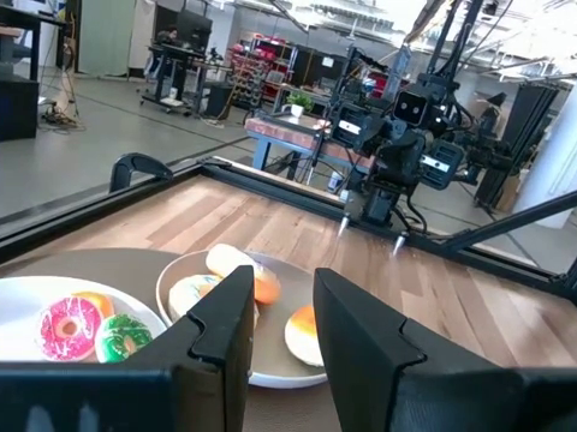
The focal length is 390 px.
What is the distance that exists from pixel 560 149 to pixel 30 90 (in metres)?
5.829

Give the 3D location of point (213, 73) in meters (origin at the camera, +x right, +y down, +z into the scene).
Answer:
(-1.161, -2.182, 5.911)

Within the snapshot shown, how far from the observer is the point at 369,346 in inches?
2.77

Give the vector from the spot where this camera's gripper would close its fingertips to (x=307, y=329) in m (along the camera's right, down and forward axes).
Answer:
(0.015, 0.079, 0.233)

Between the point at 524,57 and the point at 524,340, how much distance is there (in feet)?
18.440

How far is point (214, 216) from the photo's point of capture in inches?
25.05

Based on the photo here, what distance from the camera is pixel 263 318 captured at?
0.389m

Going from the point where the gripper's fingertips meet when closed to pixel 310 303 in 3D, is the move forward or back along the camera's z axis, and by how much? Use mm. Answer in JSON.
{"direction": "forward", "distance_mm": 325}

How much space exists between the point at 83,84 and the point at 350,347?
22.886 ft

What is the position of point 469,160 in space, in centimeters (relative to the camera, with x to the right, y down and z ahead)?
(81.8, -25.4, 184.2)

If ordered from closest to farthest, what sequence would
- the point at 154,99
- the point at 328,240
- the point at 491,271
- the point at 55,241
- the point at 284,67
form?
the point at 55,241
the point at 328,240
the point at 491,271
the point at 284,67
the point at 154,99

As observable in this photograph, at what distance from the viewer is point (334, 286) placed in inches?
3.68

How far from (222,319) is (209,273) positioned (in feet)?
1.209

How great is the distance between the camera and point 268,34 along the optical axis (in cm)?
546.8

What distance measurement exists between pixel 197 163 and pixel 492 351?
0.617 metres

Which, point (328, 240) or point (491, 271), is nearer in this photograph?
point (328, 240)

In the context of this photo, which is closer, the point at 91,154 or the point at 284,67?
the point at 91,154

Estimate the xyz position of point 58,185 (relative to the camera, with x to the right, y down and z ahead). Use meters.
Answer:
(-1.728, -0.230, 2.780)

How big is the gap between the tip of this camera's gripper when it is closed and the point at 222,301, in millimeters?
33

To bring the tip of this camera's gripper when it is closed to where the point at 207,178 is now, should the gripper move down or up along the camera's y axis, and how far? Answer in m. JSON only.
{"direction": "up", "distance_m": 0.100}

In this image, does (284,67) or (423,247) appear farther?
(284,67)

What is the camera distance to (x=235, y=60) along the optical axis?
18.249ft

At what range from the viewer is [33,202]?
243.7cm

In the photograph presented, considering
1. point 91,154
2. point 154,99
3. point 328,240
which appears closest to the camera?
point 328,240

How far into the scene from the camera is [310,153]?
194.3cm

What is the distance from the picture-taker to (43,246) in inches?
16.28

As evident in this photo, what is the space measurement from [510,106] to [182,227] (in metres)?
5.635
